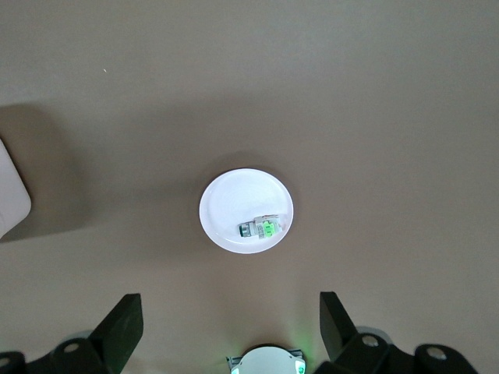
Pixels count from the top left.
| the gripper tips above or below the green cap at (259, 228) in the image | below |
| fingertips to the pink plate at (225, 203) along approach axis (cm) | 43.5 |
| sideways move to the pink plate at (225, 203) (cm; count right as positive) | -3.5 |
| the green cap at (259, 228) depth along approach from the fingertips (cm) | 42.6 |
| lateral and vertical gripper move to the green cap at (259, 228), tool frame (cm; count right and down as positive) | (+3.1, +7.0) |
